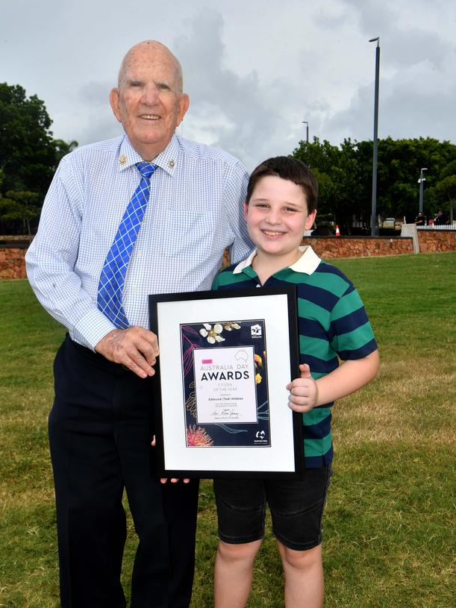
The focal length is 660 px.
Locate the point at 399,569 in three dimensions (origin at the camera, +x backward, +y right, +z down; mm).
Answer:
(-3197, 838, 1297)

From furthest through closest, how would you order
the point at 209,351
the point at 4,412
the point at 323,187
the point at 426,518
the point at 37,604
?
the point at 323,187 → the point at 4,412 → the point at 426,518 → the point at 37,604 → the point at 209,351

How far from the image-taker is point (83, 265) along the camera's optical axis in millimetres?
2303

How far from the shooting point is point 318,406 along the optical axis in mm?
2146

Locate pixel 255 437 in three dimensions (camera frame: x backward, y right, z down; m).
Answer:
(-2.07, 0.09, 0.42)

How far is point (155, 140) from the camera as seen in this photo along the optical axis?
2.30m

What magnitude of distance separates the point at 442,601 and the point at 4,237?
3229 cm

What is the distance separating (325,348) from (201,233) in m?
0.61

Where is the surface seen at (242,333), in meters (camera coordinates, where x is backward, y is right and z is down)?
(-2.06, 0.04, 0.09)

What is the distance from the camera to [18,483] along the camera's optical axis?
432 cm

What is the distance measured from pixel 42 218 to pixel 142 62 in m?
0.65

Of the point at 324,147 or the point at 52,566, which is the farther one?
the point at 324,147

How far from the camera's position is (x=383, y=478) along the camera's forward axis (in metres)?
4.23

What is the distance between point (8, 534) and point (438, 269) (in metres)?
13.8

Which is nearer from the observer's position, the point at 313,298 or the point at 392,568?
the point at 313,298

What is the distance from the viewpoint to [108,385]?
2296 mm

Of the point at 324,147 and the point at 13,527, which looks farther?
the point at 324,147

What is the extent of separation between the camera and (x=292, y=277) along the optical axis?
2160 millimetres

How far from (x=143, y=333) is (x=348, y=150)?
5123cm

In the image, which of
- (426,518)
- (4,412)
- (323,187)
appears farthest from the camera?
(323,187)

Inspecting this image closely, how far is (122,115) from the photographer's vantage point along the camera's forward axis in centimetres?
232

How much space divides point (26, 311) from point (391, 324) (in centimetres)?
619

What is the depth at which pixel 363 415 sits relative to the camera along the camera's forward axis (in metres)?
5.42
